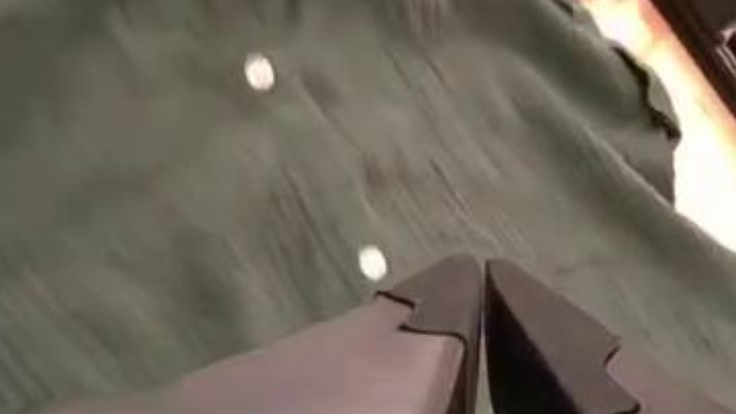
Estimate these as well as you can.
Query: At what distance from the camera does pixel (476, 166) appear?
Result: about 35.2 cm
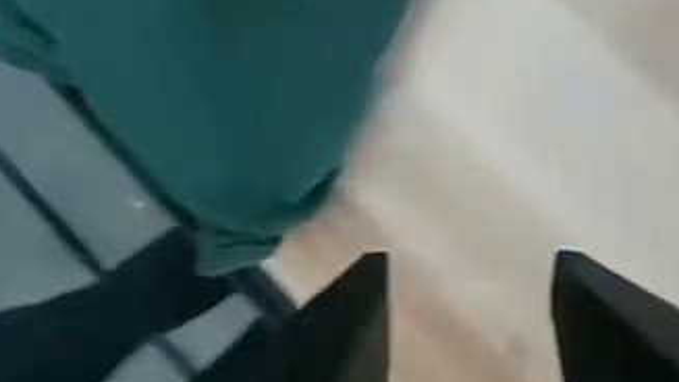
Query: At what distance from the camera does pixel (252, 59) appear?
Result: about 18.7 cm
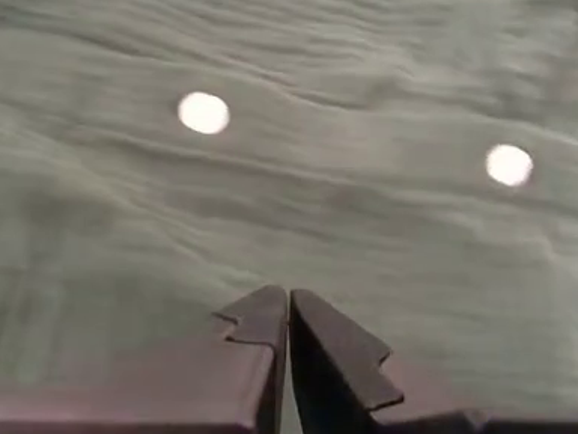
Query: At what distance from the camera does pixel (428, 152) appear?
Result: about 16.5 cm
